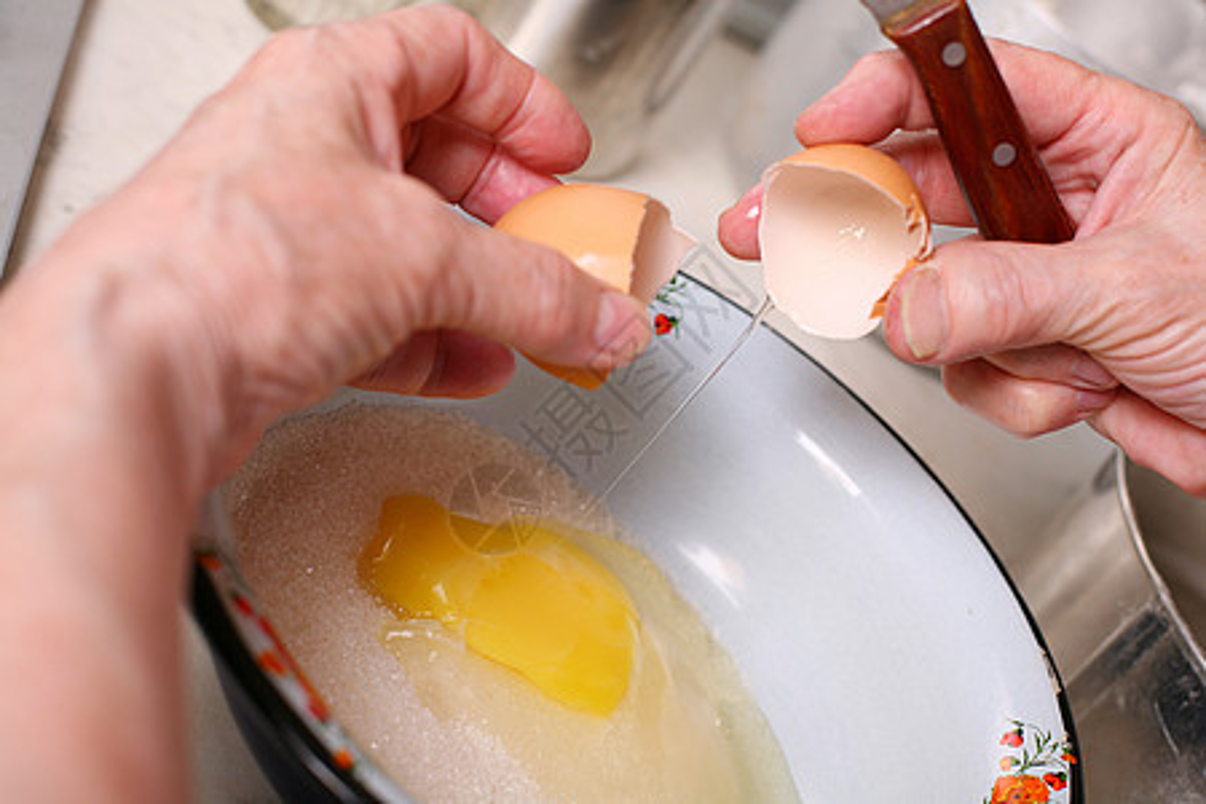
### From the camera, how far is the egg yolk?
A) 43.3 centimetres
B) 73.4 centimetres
A

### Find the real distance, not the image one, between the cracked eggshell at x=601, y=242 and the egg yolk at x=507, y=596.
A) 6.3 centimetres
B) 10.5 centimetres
B

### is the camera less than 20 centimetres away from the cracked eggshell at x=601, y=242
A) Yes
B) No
B

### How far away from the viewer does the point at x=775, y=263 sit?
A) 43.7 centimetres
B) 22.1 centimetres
A

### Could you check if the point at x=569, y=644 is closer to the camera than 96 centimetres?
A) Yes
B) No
A

